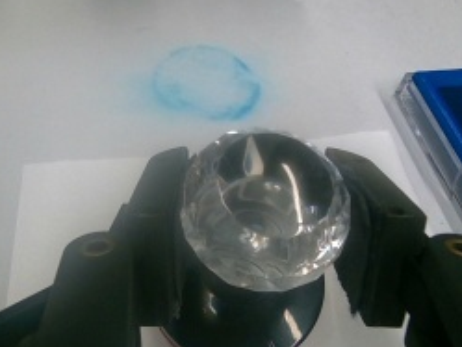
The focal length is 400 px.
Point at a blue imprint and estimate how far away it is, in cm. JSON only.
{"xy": [206, 82], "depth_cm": 18.2}
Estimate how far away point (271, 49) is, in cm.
19.8
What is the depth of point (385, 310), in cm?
8.1
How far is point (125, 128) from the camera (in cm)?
16.4
